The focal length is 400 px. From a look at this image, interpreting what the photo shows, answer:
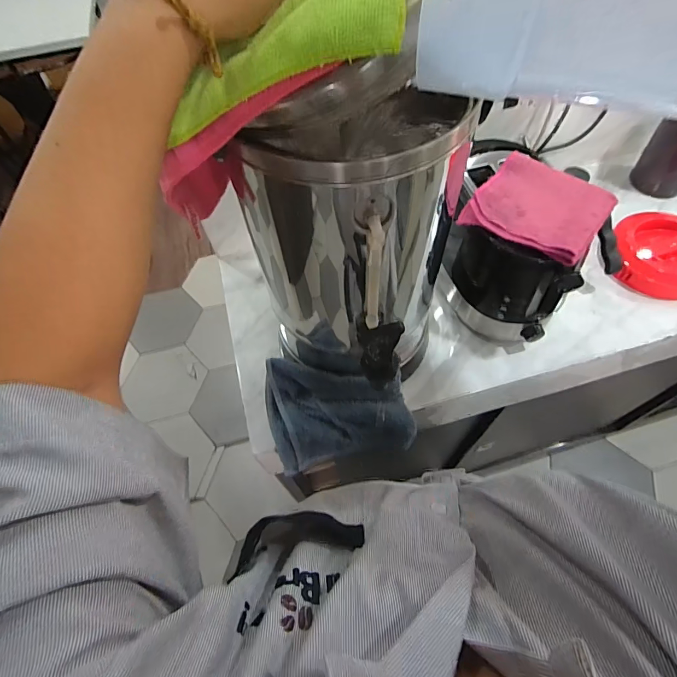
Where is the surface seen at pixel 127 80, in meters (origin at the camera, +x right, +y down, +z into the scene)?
(-0.106, -0.129, 0.203)

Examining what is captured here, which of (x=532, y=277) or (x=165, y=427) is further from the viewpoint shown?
(x=165, y=427)

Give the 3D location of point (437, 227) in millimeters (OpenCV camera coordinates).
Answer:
(95, -107, 390)

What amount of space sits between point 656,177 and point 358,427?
0.694m

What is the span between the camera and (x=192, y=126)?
0.266m

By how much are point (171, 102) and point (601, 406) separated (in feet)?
5.234

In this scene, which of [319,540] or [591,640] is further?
[319,540]

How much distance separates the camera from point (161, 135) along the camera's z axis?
0.230 meters

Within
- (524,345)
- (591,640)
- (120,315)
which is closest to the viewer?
(591,640)

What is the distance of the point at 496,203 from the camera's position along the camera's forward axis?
1.657ft

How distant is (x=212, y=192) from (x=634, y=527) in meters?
0.423

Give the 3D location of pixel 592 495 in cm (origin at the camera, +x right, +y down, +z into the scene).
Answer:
(16.8, 10.4, 26.7)

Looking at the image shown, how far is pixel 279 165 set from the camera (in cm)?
31.2

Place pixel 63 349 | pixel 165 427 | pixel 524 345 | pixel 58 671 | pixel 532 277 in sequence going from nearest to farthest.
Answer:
pixel 58 671
pixel 63 349
pixel 532 277
pixel 524 345
pixel 165 427

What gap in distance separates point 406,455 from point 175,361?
43.11 inches

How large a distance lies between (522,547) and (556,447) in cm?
142.8

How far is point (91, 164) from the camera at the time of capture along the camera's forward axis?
20.6 centimetres

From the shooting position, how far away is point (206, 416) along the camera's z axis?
158.6 cm

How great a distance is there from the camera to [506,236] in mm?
486

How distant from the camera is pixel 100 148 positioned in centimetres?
20.6

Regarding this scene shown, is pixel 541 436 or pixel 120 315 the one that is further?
pixel 541 436

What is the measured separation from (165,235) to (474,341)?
182.6cm

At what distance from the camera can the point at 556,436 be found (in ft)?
4.925
